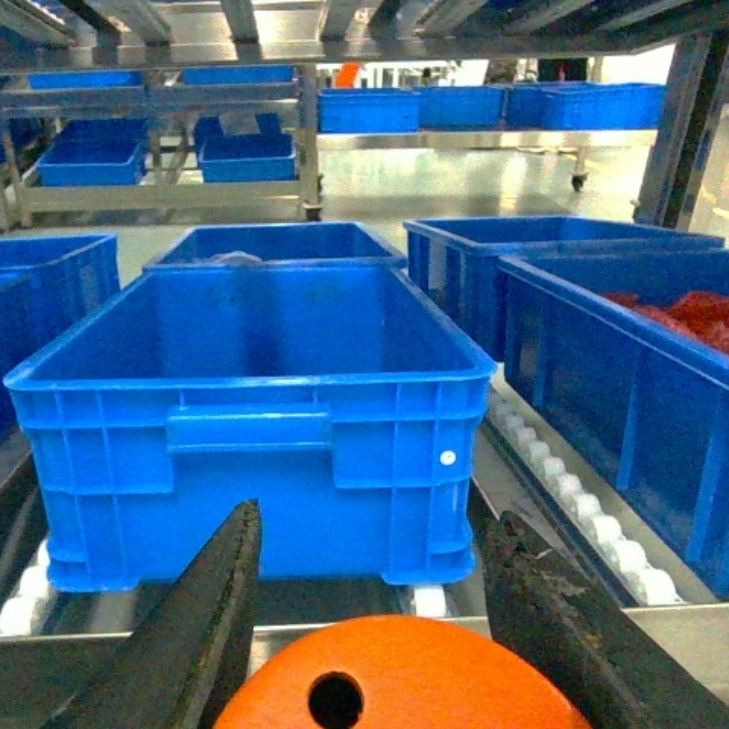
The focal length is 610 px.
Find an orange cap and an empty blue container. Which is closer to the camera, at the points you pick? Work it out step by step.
Orange cap: at (409, 688), depth ≈ 6.2 cm
Empty blue container: at (258, 457), depth ≈ 40.3 cm
Compare the depths: 6.2 < 40.3
Closer: orange cap
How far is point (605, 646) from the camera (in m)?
0.07
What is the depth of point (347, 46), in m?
1.03
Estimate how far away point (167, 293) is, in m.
0.79
